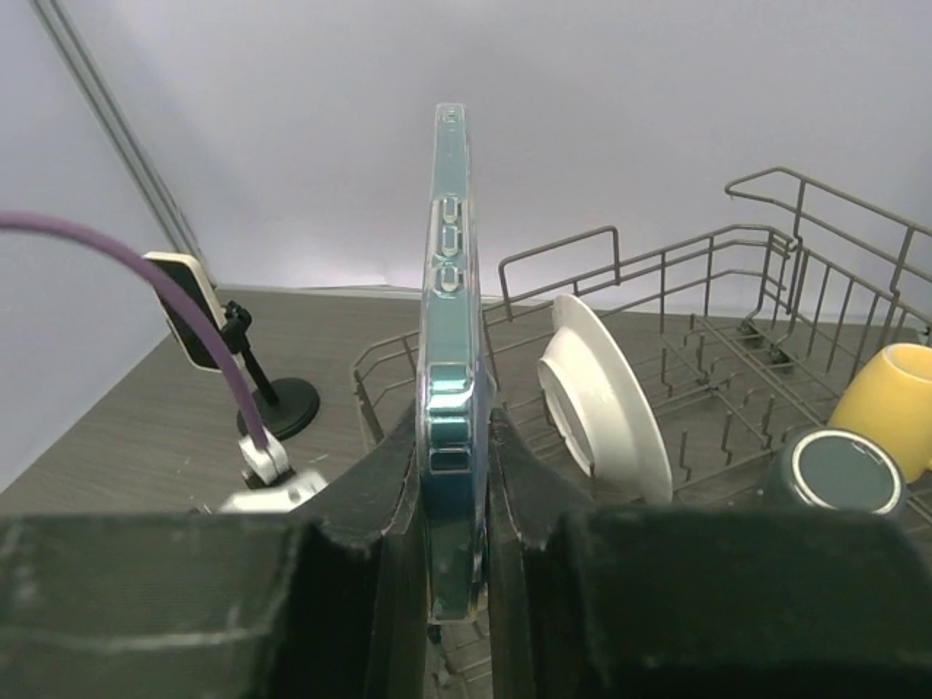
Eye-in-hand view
> How far is the phone at (x=455, y=385) from me, looking through this camera?
9.2 cm
> Any idea how wide the phone at (x=455, y=385) is?
1.1 cm
> How far is the dish rack from where the picture was taken?
71.7 cm
